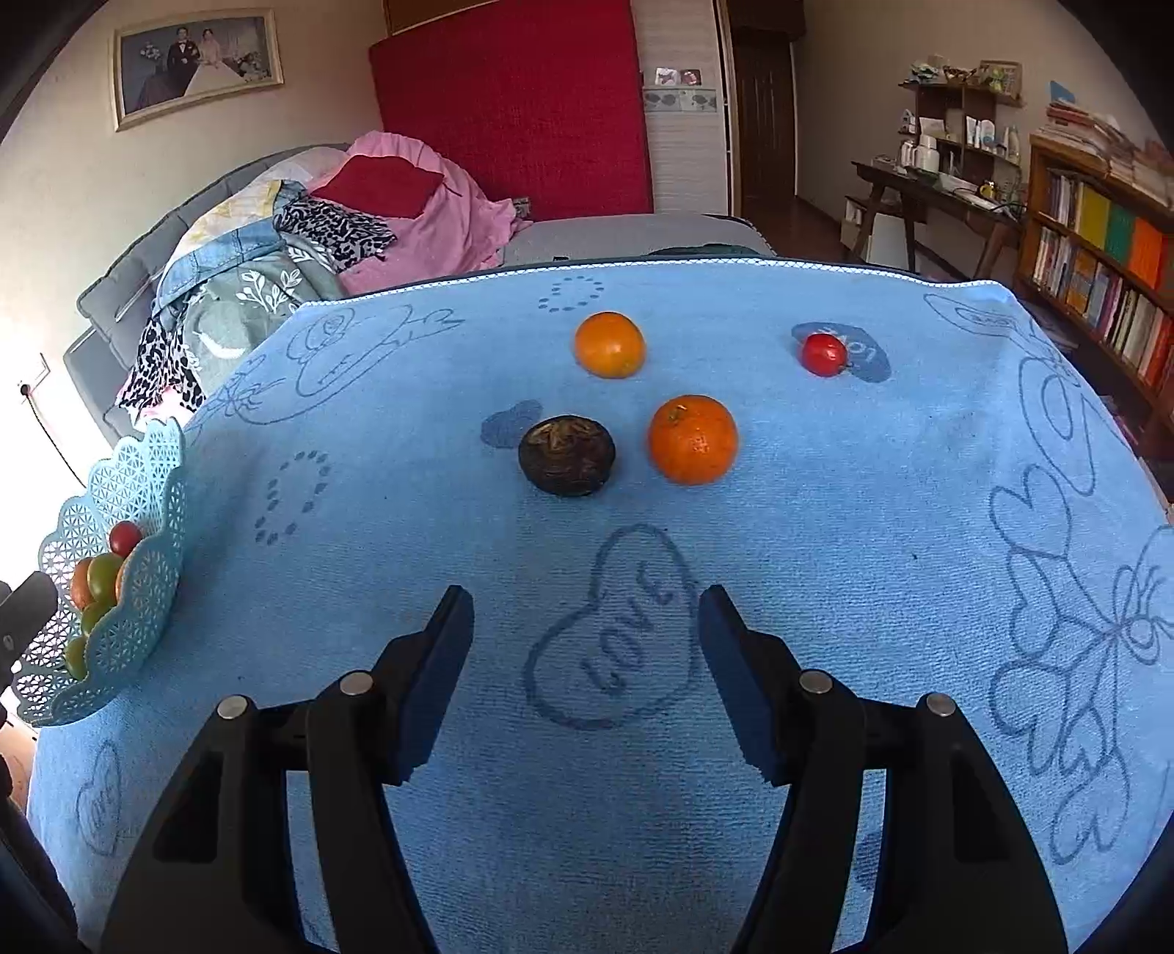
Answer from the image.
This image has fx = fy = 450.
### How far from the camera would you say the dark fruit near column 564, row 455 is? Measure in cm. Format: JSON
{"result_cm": 18.3}

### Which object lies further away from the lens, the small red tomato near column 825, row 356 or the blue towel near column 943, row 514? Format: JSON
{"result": "small red tomato"}

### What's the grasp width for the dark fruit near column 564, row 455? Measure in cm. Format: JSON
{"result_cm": 4.0}

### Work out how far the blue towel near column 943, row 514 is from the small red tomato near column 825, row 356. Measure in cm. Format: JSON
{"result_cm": 10.8}

